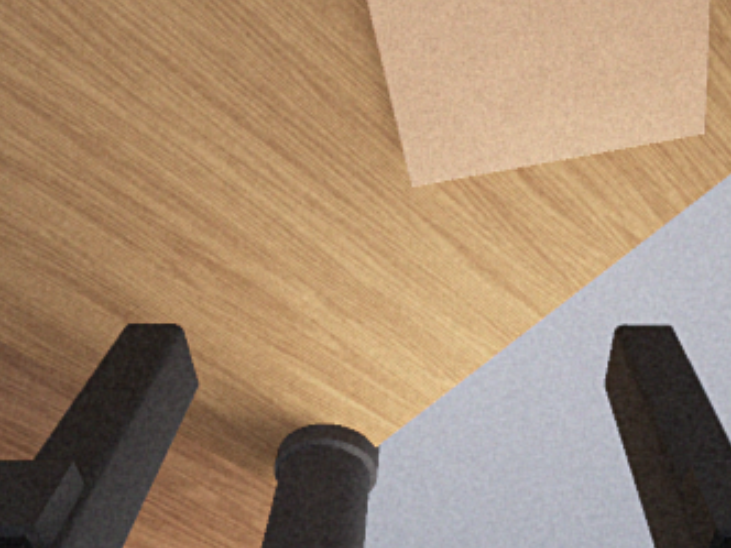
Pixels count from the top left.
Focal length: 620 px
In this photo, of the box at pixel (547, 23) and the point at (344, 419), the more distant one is the point at (344, 419).
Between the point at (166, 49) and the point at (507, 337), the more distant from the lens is the point at (507, 337).
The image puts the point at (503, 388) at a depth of 1.499 meters.
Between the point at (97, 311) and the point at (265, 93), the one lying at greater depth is the point at (97, 311).
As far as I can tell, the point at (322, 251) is 0.448 meters from the camera.
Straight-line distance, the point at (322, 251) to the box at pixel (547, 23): 0.215 meters.
